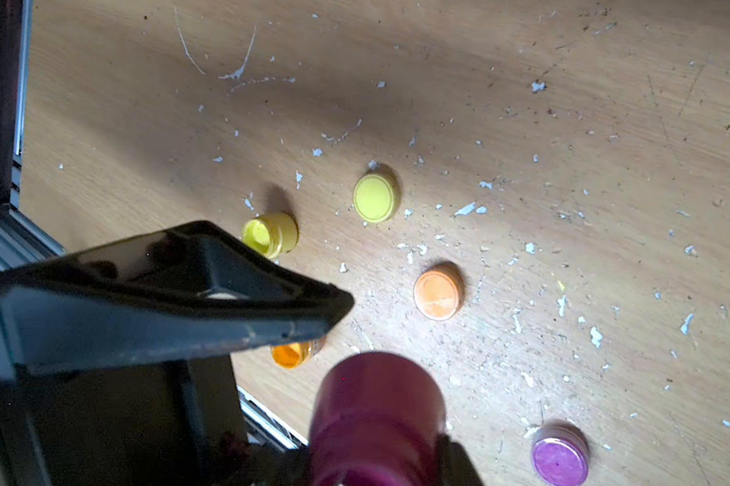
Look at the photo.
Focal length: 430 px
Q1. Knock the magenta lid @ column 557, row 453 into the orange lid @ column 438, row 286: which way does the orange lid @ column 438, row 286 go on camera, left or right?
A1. left

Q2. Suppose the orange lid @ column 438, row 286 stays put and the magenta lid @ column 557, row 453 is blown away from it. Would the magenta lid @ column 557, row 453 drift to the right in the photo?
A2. yes

